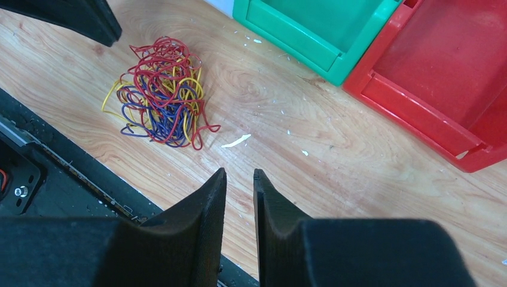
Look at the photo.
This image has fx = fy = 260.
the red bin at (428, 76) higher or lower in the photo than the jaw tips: higher
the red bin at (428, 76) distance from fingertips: 0.201 metres
